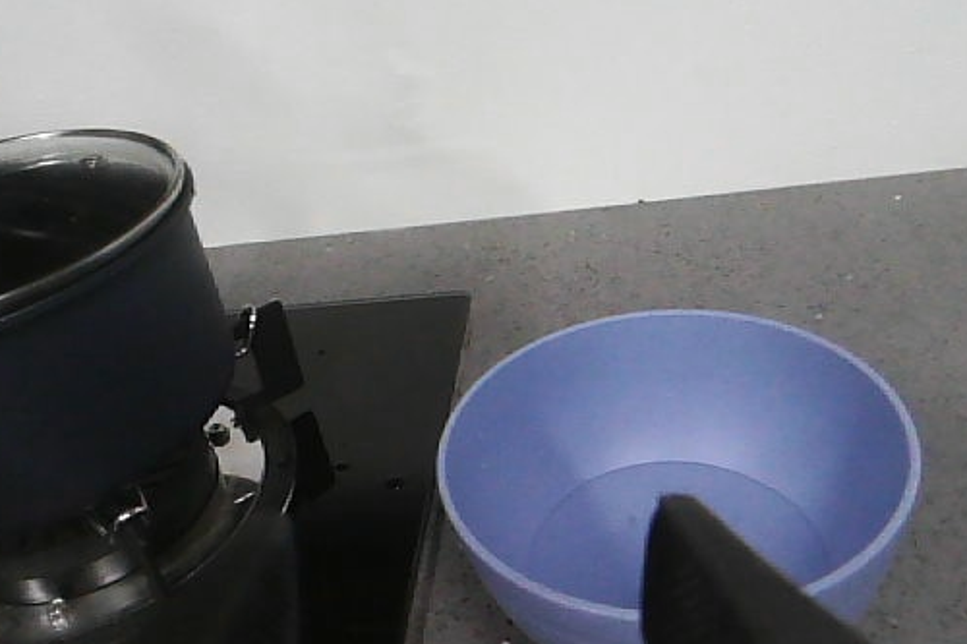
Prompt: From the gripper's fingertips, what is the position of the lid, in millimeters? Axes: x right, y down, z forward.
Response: (-178, -74, 246)

